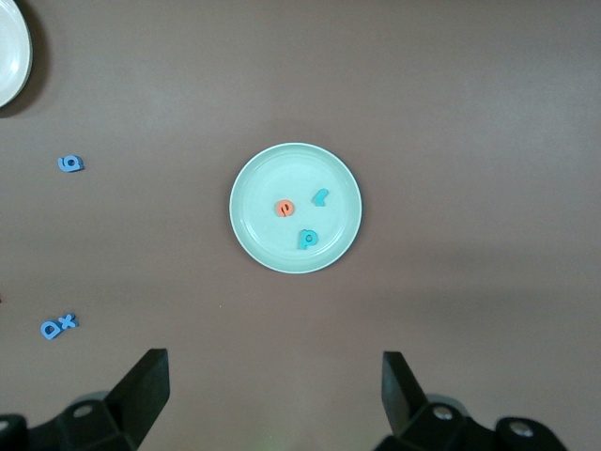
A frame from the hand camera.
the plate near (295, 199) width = 7.8 in
